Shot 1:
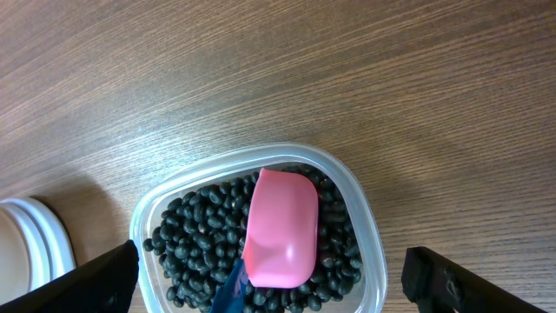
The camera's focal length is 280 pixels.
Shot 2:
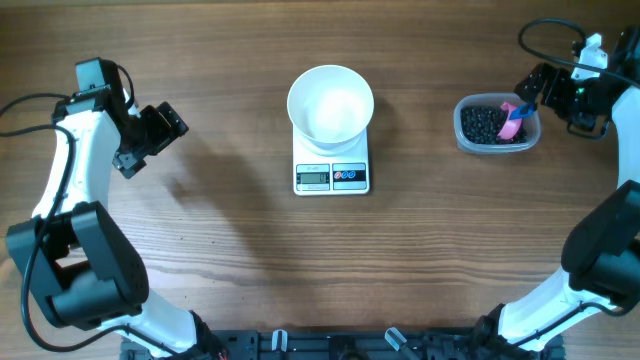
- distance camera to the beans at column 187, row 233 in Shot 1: 198 millimeters
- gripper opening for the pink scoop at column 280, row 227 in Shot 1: 42 millimeters
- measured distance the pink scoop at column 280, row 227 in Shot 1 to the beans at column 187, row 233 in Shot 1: 77 millimeters
